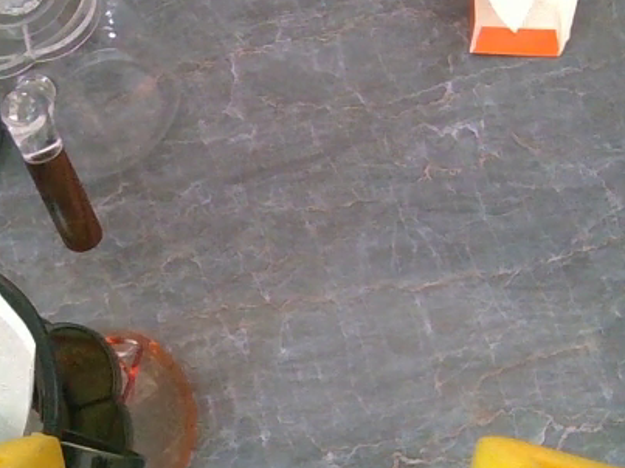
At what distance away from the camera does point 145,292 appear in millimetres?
350

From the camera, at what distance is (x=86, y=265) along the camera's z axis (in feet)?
1.174

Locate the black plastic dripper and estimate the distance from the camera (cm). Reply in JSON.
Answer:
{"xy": [75, 400], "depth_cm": 19.1}

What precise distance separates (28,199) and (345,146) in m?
0.204

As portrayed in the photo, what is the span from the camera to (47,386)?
0.549 feet

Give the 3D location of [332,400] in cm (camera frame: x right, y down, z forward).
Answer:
(1.0, 8.8, 32.2)

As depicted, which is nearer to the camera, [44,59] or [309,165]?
[44,59]

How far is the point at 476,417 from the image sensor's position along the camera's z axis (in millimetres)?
315

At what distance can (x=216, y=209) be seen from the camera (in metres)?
0.364

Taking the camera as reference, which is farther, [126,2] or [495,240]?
[126,2]

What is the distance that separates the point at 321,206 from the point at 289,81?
90 millimetres

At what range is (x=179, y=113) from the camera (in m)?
0.388

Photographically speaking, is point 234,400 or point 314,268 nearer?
point 234,400

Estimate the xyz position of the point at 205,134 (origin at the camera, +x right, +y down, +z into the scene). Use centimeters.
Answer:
(-6.8, -6.3, 38.2)

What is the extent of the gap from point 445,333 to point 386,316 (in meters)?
0.032

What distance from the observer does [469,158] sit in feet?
1.189

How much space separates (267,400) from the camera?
32.5 centimetres

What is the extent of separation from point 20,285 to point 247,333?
0.145 meters
